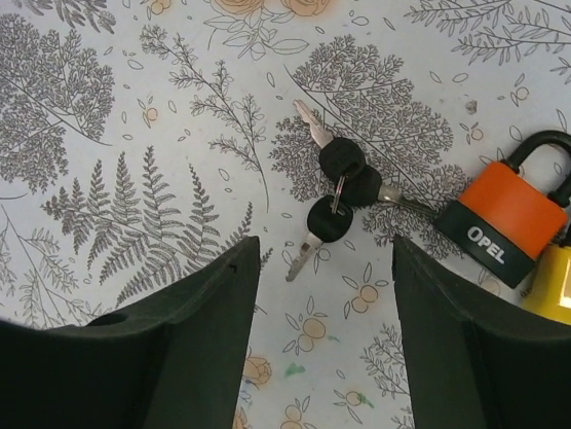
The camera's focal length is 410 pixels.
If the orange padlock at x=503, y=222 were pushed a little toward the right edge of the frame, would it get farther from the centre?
yes
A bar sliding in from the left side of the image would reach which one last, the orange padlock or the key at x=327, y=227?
the orange padlock
